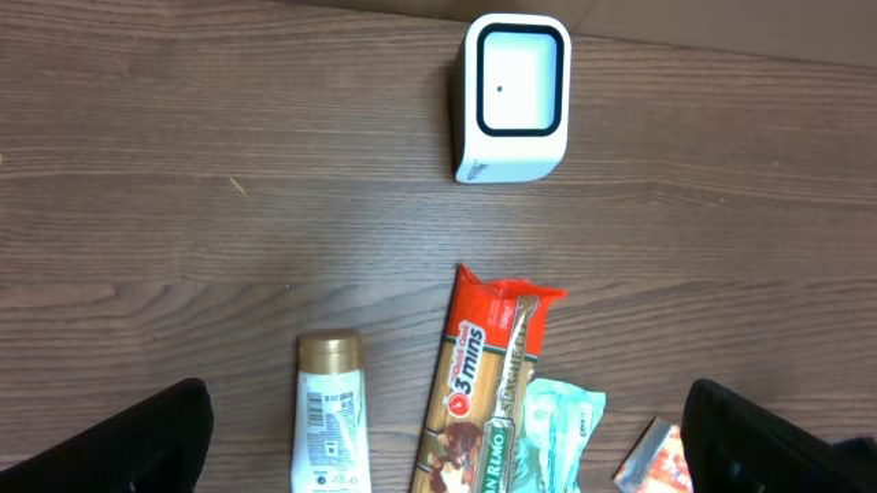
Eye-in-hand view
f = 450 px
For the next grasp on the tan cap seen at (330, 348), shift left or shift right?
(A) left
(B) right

A

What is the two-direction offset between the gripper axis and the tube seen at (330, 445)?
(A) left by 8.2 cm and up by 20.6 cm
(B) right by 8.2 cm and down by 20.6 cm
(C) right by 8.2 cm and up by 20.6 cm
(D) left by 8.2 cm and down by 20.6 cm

D

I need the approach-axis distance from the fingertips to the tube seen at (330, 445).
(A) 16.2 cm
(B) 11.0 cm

A

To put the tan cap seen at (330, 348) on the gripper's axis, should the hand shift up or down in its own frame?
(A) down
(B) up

A

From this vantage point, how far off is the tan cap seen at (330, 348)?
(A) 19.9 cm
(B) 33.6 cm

B

